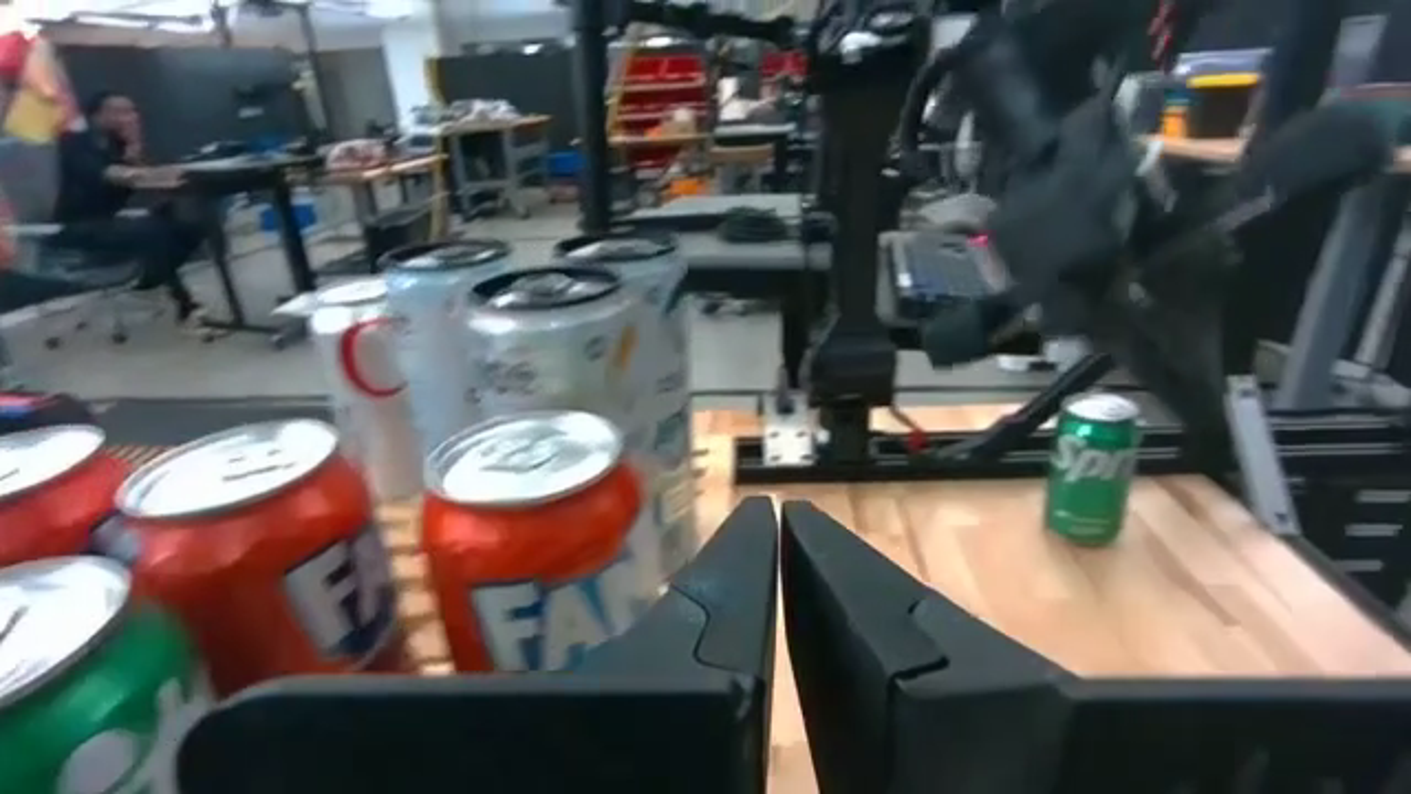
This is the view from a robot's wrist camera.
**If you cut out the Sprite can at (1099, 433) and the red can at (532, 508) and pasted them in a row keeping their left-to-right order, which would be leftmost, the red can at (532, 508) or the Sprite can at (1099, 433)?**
The red can

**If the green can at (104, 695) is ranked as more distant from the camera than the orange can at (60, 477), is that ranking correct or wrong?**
Wrong

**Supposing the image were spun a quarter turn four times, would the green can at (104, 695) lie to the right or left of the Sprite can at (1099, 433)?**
Left

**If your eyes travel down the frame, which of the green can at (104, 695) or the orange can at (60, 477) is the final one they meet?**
The green can

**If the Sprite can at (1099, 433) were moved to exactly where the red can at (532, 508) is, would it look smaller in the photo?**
No

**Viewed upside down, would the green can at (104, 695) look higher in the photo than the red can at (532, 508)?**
Yes

